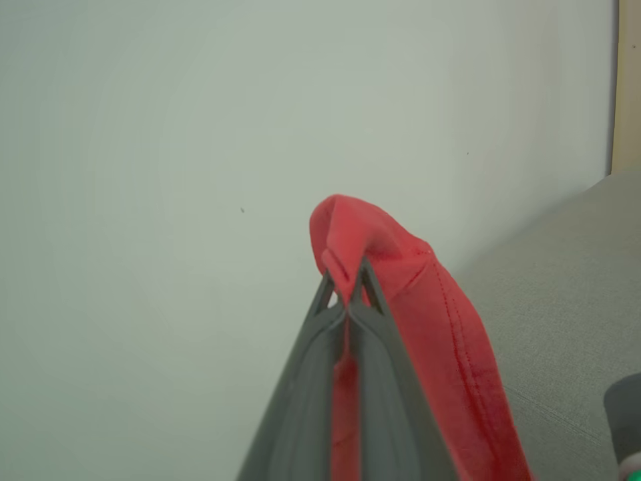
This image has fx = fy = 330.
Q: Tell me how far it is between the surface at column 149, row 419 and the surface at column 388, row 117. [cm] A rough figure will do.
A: 65
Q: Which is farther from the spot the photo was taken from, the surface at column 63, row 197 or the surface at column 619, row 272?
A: surface at column 619, row 272
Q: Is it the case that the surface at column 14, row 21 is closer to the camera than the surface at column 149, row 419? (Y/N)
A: Y
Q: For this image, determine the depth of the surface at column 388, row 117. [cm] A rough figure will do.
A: 60
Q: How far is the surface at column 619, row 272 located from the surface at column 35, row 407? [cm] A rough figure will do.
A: 93
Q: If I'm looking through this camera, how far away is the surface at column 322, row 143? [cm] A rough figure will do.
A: 58
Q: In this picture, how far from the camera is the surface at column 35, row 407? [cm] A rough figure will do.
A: 43
